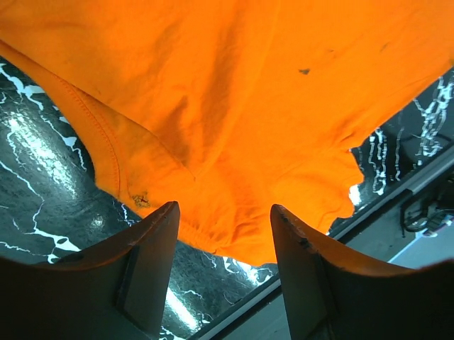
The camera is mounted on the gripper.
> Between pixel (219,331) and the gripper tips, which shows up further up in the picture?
In the picture, the gripper tips appear further up.
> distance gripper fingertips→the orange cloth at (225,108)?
0.095 metres from the fingertips.
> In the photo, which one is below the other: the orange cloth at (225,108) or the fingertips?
The fingertips appear below the orange cloth at (225,108) in the photo.
